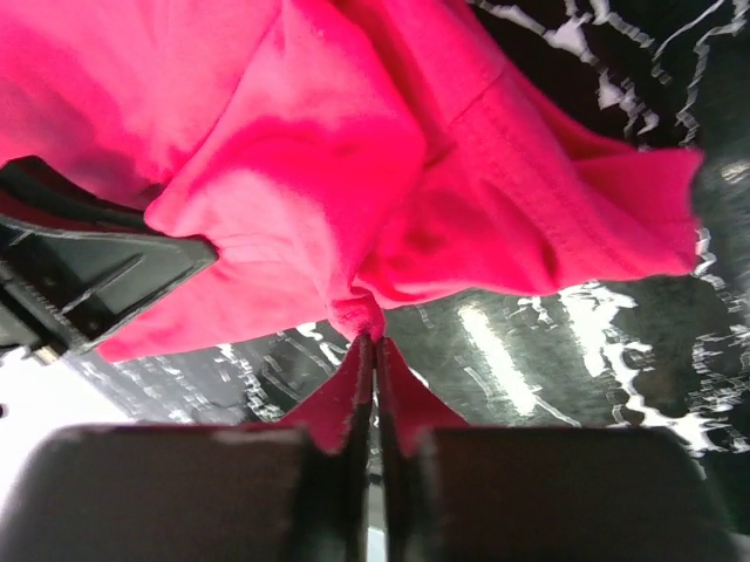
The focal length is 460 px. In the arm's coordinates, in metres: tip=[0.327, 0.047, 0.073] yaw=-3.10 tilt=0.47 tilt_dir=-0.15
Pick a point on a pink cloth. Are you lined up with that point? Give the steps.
Pink cloth: pixel (368, 163)
Spot straight below the gripper: (416, 279)
Gap right in the picture ≈ -0.020 m
Gap up in the picture ≈ 0.042 m
Picture right, in the arm's axes = (cos(yaw), sin(yaw)) = (cos(-3.10), sin(-3.10)) = (-0.999, -0.042)
Picture up, in the arm's axes = (-sin(yaw), cos(yaw)) = (0.042, -0.999)
Move = gap right · picture right + gap up · picture up = -0.020 · (-0.999, -0.042) + 0.042 · (0.042, -0.999) = (0.022, -0.041) m
New position = tip + move = (0.327, 0.047) + (0.022, -0.041) = (0.349, 0.006) m
Distance to move = √(0.022² + (-0.041)²) = 0.047 m
Lined up (within 0.02 m)? 0.047 ≥ 0.02, so no
